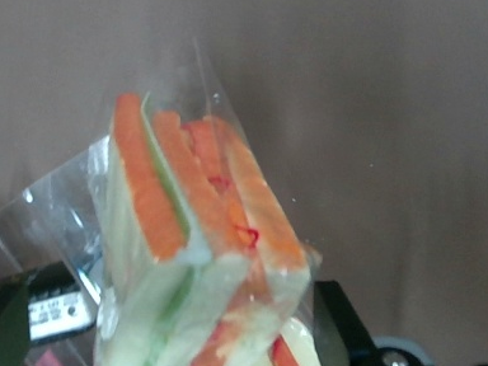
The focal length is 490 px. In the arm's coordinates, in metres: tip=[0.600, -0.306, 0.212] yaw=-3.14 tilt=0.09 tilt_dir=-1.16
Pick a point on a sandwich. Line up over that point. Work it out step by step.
Sandwich: pixel (188, 245)
Spot straight below the gripper: (175, 286)
Error right in the image ≈ 0.007 m
Error up in the image ≈ 0.023 m
Image right, in the arm's axes = (cos(yaw), sin(yaw)) = (cos(-3.14), sin(-3.14)) = (-1.000, -0.002)
Image up, in the arm's axes = (-sin(yaw), cos(yaw)) = (0.002, -1.000)
Move = error right * image right + error up * image up = 0.007 * (-1.000, -0.002) + 0.023 * (0.002, -1.000) = (-0.007, -0.023) m
Goal = tip + move = (0.600, -0.306) + (-0.007, -0.023) = (0.593, -0.329) m
Distance to move = sqrt((-0.007)^2 + (-0.023)^2) = 0.024 m
Already lined up (within 0.02 m)? 0.024 >= 0.02, so no
